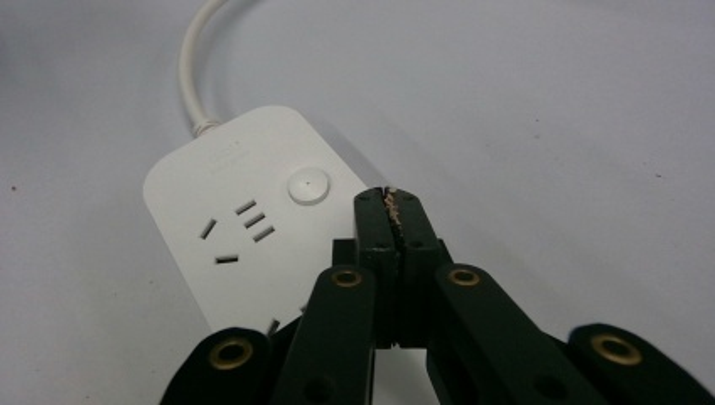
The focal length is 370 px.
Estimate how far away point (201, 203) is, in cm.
12.9
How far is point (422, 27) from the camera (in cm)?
22.3
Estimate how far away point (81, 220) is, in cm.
16.1
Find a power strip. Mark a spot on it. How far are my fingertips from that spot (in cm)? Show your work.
Where the fingertips would meet: pixel (386, 223), depth ≈ 11.2 cm
Power strip: pixel (248, 193), depth ≈ 13.0 cm
Forward = object depth − fingertip depth = 13.0 − 11.2 = 1.8 cm
Right of the fingertips ≈ -4.7 cm
Down from the fingertips ≈ -1.0 cm
Total distance = √(forward² + right² + down²) = √(1.8² + (-4.7)² + (-1.0)²) = 5.1 cm
